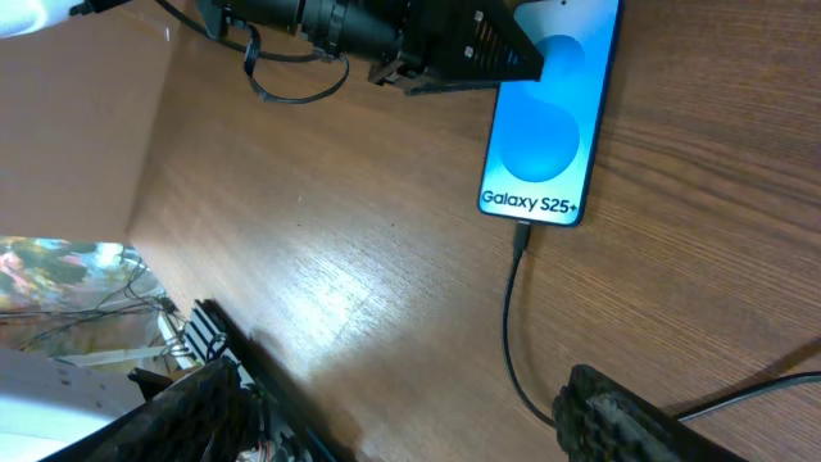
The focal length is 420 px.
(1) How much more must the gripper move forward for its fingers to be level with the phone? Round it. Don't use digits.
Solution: twenty-three centimetres
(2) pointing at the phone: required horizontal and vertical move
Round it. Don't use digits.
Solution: ten centimetres right, three centimetres up
